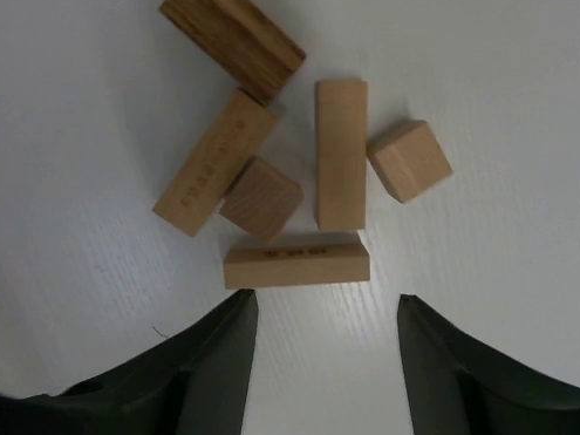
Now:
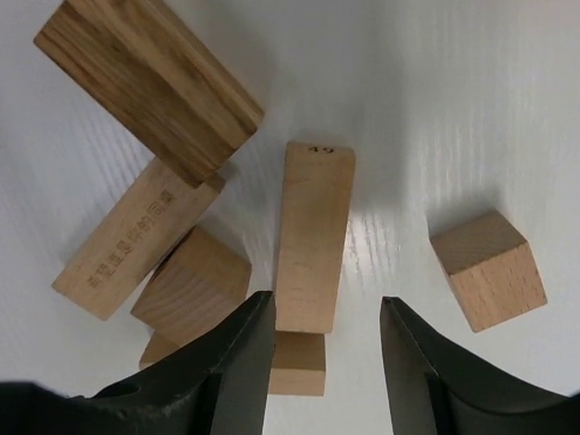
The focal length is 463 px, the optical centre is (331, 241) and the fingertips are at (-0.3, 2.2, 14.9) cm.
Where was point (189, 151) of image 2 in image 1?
[261, 75]
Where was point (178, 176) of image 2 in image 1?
[251, 99]
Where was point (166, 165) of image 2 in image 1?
[243, 92]
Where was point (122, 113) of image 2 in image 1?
[216, 52]
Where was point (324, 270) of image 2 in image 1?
[354, 173]
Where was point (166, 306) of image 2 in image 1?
[247, 203]
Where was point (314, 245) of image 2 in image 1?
[345, 154]
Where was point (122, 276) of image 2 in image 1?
[206, 195]
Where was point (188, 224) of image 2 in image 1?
[256, 145]
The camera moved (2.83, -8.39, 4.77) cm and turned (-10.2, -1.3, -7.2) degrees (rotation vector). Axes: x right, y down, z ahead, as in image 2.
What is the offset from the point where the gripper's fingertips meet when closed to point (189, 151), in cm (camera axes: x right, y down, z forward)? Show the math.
In image 1: (261, 75)
Lens distortion: small
Corrected for the turn = (261, 75) rotated by (10.2, 1.3, 7.2) degrees = (295, -32)
Disparity in y = -32 - 151 = -183 px
Pixels from centre = -32 - 241 = -273 px
Depth = (focal length · move down - pixels from centre · move ahead) / disparity = (463 · (-8.39) - (-273) · 4.77) / (-183) = (-3884.57 - (-1302.21)) / (-183) = -2582.36 / (-183) = 14.1 cm
Right of the camera = (x - centre x) · depth / focal length = (189 - 331) · 14.1 / 463 = -4.3 cm
Down from the camera = (y - centre y) · depth / focal length = (151 - 241) · 14.1 / 463 = -2.7 cm
Offset = (right, down, depth) - fingertips = (-4.3, -2.7, 14.1) - (-0.3, 2.2, 14.9) = (-4.0, -4.9, -0.8) cm
Would the fingertips close on that exact spot? no
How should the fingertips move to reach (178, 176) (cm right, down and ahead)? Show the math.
In image 1: (251, 99)
Lens distortion: small
Corrected for the turn = (251, 99) rotated by (10.2, 1.3, 7.2) degrees = (281, -6)
Disparity in y = -6 - 176 = -182 px
Pixels from centre = -6 - 241 = -247 px
Depth = (focal length · move down - pixels from centre · move ahead) / disparity = (463 · (-8.39) - (-247) · 4.77) / (-182) = (-3884.57 - (-1178.19)) / (-182) = -2706.38 / (-182) = 14.9 cm
Right of the camera = (x - centre x) · depth / focal length = (178 - 331) · 14.9 / 463 = -4.9 cm
Down from the camera = (y - centre y) · depth / focal length = (176 - 241) · 14.9 / 463 = -2.1 cm
Offset = (right, down, depth) - fingertips = (-4.9, -2.1, 14.9) - (-0.3, 2.2, 14.9) = (-4.6, -4.3, 0.0) cm
Would the fingertips close on that exact spot? no
